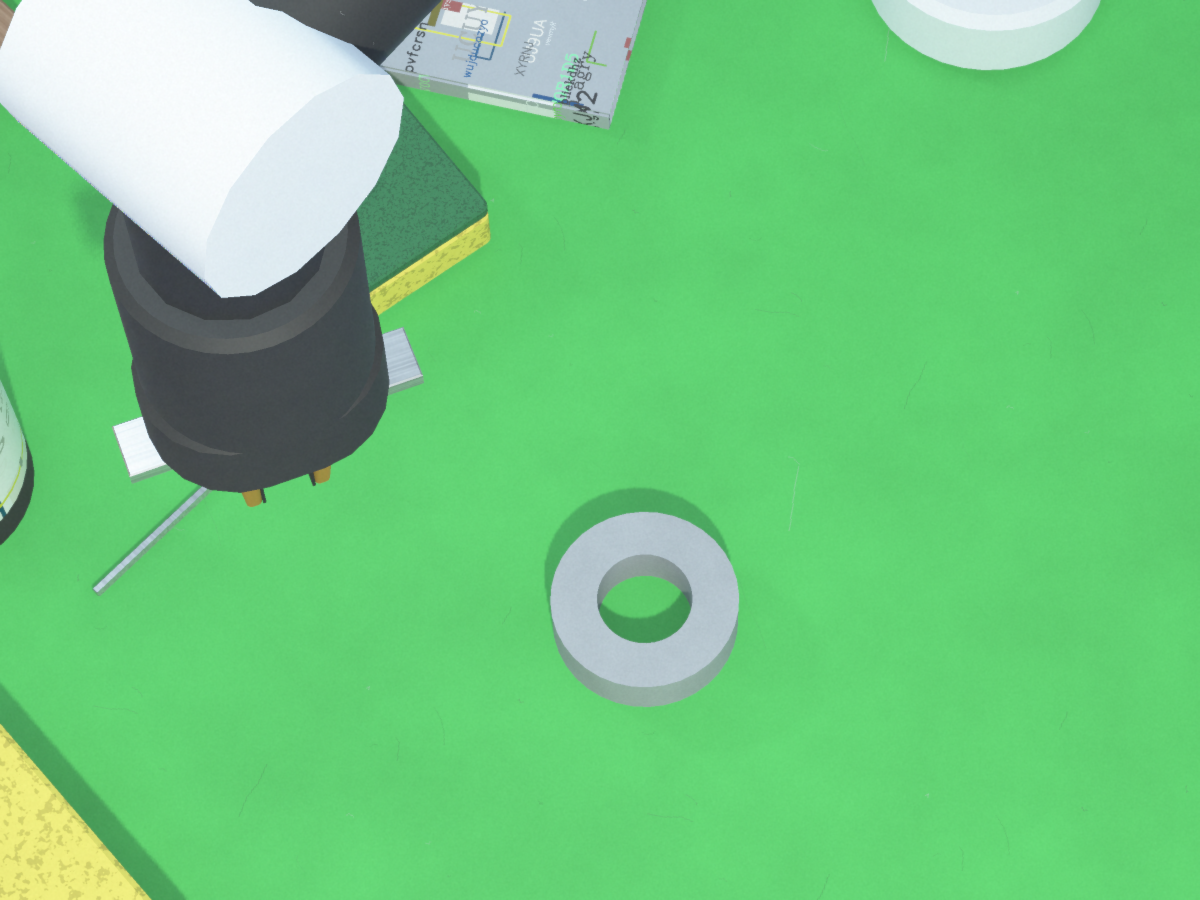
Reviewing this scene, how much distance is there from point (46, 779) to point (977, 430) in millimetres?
340

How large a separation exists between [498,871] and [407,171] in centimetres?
25.2

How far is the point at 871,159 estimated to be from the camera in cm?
119.5

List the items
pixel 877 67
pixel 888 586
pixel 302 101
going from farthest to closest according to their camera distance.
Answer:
pixel 877 67
pixel 888 586
pixel 302 101

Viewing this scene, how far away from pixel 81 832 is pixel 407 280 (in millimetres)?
233

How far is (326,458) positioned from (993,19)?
1.150 feet

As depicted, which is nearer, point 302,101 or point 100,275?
point 302,101

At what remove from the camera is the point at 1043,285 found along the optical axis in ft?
3.846

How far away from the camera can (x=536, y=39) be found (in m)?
1.207

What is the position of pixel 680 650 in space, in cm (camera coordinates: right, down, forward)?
(2.7, 6.7, 109.8)

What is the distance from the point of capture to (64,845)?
1054mm

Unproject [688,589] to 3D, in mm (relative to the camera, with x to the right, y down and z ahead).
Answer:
(30, 47, 1115)

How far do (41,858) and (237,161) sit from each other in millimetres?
354

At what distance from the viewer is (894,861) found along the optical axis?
108.6cm

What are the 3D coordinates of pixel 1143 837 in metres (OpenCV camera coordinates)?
(0.179, 0.127, 1.087)

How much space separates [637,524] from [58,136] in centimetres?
35.9

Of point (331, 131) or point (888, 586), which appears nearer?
point (331, 131)

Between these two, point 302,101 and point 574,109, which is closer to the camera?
point 302,101

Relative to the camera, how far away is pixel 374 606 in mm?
1127

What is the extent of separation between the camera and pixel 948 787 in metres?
1.096

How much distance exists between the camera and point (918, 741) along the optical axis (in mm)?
1103

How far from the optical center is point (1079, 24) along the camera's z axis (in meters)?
1.202

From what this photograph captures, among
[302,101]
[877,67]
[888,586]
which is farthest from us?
[877,67]
